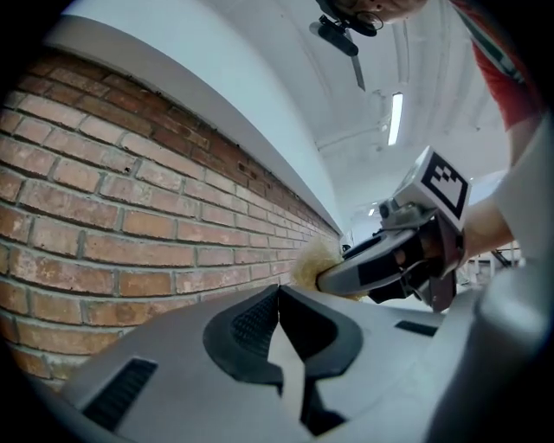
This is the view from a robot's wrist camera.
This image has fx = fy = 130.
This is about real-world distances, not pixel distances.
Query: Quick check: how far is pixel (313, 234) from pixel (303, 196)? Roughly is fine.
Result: Approximately 42 cm.
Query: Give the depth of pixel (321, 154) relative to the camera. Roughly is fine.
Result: About 240 cm from the camera.
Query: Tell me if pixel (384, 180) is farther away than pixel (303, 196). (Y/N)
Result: Y
